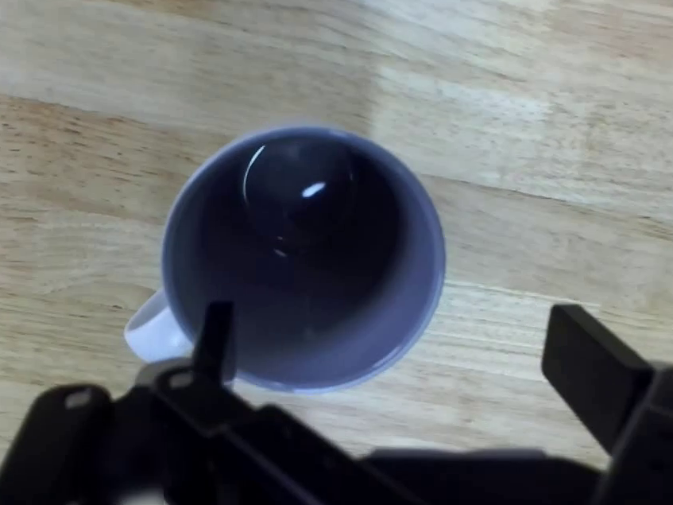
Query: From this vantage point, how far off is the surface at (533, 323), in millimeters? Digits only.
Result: 329
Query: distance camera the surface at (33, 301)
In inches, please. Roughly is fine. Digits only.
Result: 12
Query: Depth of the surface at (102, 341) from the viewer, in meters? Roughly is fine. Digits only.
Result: 0.31
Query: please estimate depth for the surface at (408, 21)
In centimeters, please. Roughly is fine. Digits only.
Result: 27
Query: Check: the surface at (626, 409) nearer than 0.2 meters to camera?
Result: Yes.
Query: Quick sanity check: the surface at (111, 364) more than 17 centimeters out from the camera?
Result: Yes.
